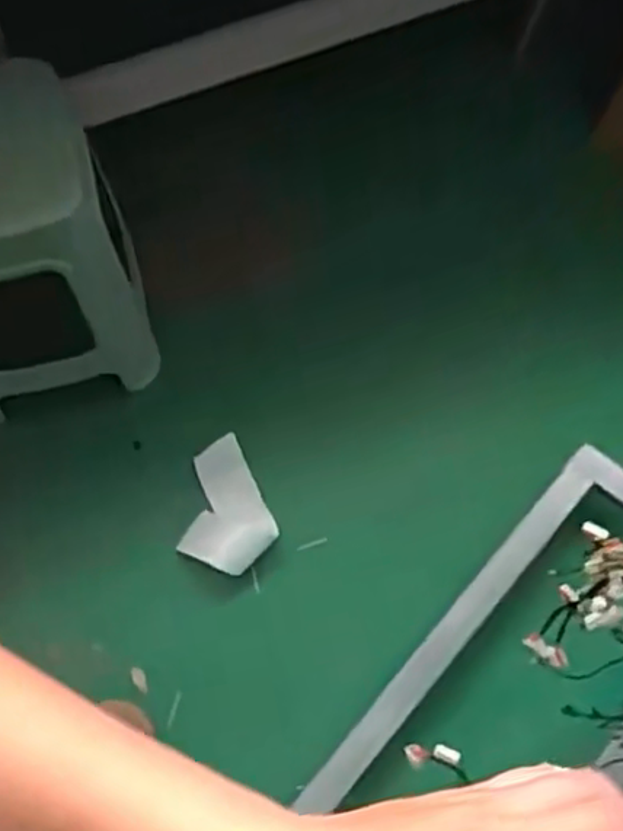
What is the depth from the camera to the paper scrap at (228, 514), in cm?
140.2
